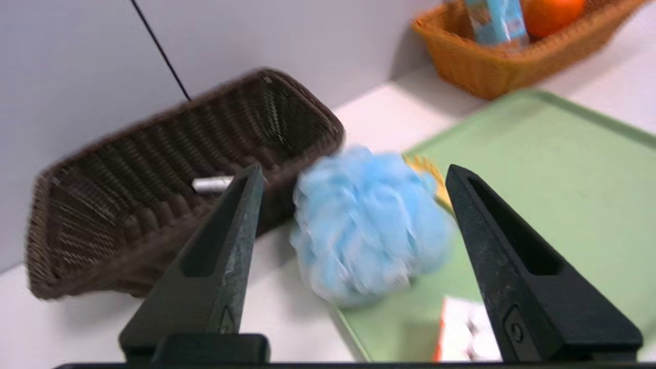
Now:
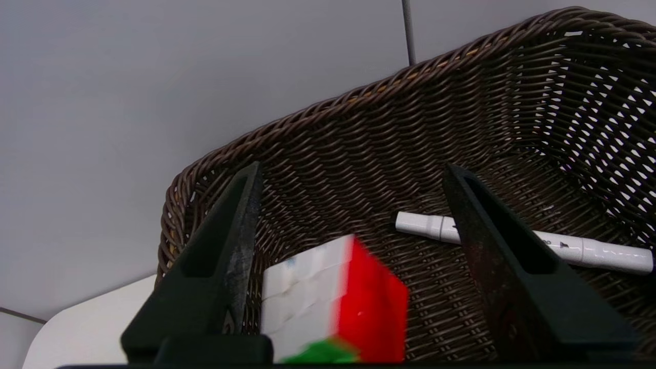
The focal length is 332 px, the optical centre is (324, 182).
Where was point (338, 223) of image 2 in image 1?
[164, 195]
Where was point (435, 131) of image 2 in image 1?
[212, 134]
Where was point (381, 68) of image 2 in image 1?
[170, 100]
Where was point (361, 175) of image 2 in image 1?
[171, 163]
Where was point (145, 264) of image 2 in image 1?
[21, 247]
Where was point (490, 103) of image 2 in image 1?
[242, 116]
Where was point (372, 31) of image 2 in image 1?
[157, 81]
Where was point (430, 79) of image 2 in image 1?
[196, 104]
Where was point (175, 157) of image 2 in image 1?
[41, 158]
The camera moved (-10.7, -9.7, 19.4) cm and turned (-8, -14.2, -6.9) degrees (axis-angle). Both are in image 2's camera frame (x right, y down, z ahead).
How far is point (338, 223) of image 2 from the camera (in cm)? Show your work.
Match in image 1: (164, 195)
Lens distortion: small
With the camera's turn undone = (164, 195) rotated by (8, 14.2, 6.9) degrees = (258, 136)
Disparity in y = 136 - 223 = -87 px
Pixels from centre = 136 - 182 = -46 px
Depth = (focal length · move down - pixels from centre · move ahead) / disparity = (332 · (-9.7) - (-46) · 19.4) / (-87) = (-3220.4 - (-892.4)) / (-87) = -2328 / (-87) = 26.8 cm
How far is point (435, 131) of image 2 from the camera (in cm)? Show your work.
Match in image 1: (212, 134)
Lens distortion: small
With the camera's turn undone = (212, 134) rotated by (8, 14.2, 6.9) degrees = (305, 81)
Disparity in x = 305 - 435 = -130 px
Pixels from centre = 305 - 324 = -19 px
Depth = (focal length · move right - pixels from centre · move ahead) / disparity = (332 · (-10.7) - (-19) · 19.4) / (-130) = (-3552.4 - (-368.6)) / (-130) = -3183.8 / (-130) = 24.5 cm
